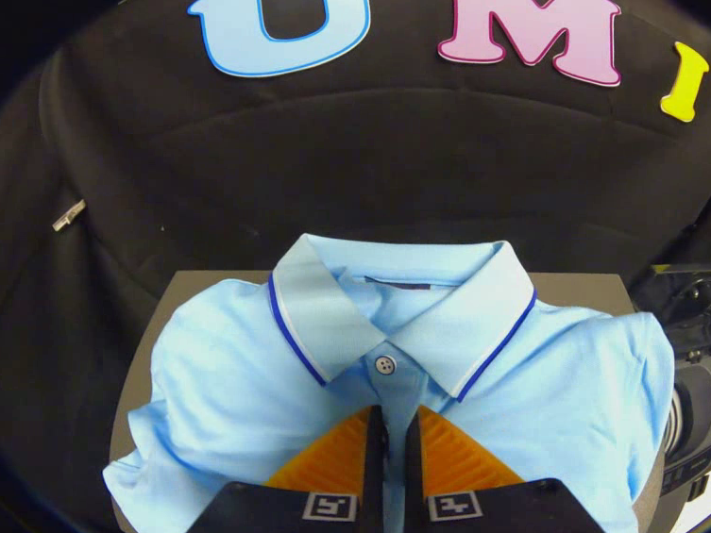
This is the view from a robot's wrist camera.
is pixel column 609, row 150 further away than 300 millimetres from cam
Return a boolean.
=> true
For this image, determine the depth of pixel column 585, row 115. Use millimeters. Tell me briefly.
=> About 396 millimetres.
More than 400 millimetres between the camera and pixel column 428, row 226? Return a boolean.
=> true
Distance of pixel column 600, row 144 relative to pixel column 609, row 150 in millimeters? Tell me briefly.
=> It's about 34 millimetres.
